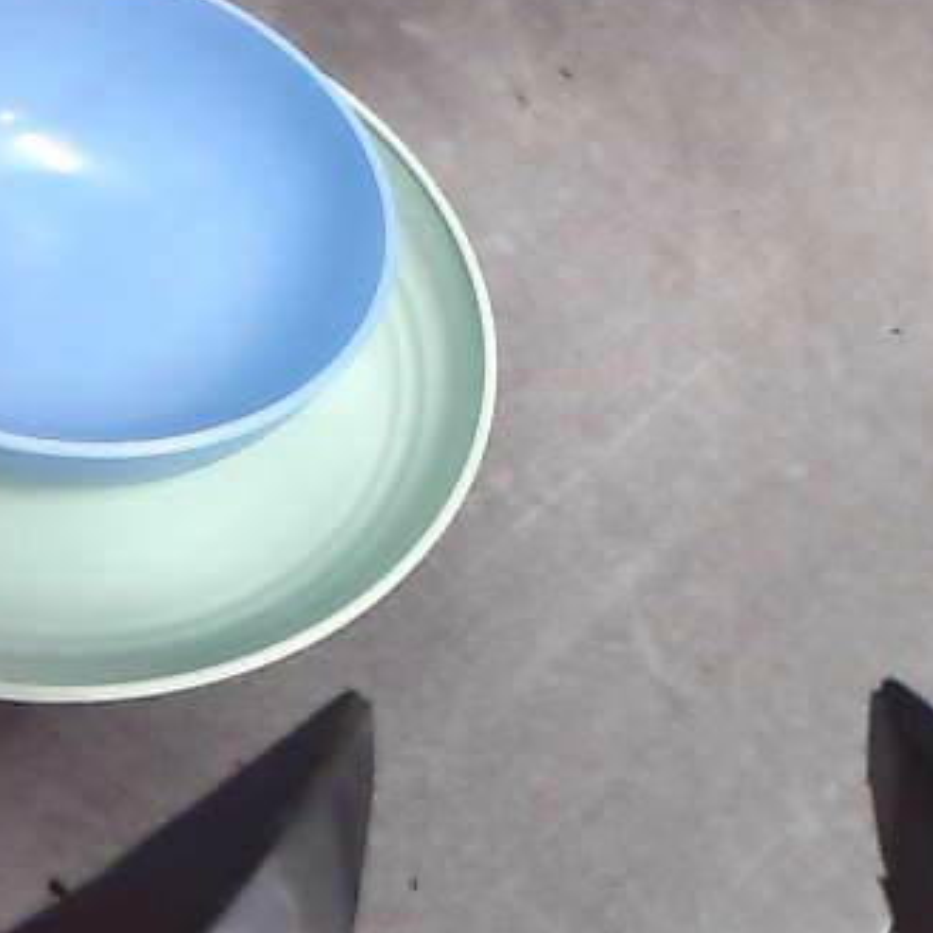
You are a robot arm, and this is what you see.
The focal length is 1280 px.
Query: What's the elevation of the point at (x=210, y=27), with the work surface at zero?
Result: 6.3 centimetres
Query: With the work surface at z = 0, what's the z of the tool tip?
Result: 19.0 centimetres
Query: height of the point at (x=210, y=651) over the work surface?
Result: 2.1 centimetres
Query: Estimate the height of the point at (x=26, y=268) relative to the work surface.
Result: 2.3 centimetres
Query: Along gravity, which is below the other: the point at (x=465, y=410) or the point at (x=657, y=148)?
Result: the point at (x=657, y=148)
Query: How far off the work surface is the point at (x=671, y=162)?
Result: 0.0 centimetres
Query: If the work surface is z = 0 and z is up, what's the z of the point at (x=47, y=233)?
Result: 2.5 centimetres
